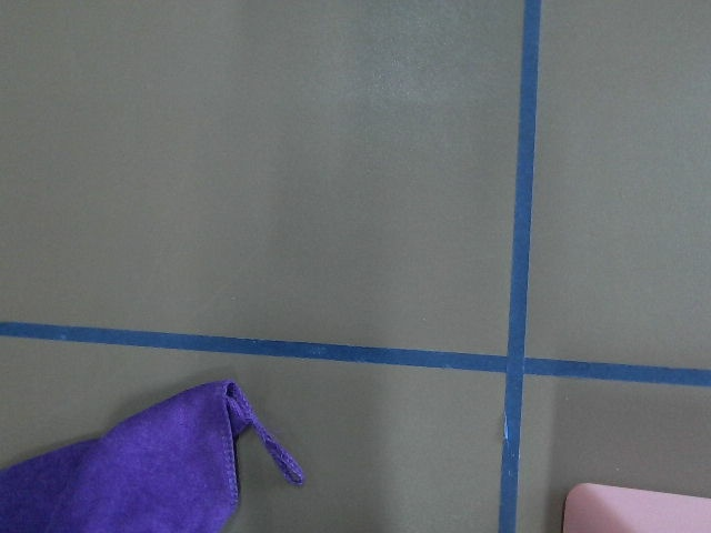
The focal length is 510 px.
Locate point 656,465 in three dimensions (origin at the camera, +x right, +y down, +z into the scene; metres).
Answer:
(0.176, 0.119, 0.302)

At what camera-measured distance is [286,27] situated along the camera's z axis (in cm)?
33.4

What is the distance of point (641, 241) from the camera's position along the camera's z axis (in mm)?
309

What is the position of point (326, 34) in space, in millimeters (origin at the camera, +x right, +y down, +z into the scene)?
(-20, -149, 332)

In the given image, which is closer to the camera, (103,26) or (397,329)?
(397,329)

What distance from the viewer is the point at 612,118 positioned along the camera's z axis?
0.313 meters

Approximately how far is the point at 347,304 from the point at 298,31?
0.180 metres

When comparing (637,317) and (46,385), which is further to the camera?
(46,385)

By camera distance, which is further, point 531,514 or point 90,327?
point 90,327

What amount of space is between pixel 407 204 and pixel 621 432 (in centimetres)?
18.7

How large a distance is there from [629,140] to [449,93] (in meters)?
0.113

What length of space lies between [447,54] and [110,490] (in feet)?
1.076

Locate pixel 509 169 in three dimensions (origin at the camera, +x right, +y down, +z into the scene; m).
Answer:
(0.094, -0.059, 0.317)

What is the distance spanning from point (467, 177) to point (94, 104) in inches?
9.86

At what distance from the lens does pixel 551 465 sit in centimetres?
30.7

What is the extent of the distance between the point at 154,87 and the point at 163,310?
0.485 ft

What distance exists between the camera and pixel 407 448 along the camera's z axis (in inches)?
12.38

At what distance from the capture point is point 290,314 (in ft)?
1.066

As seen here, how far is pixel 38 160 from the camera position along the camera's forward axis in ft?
1.131

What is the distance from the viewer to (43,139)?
0.345m

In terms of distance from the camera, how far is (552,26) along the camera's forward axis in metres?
0.319
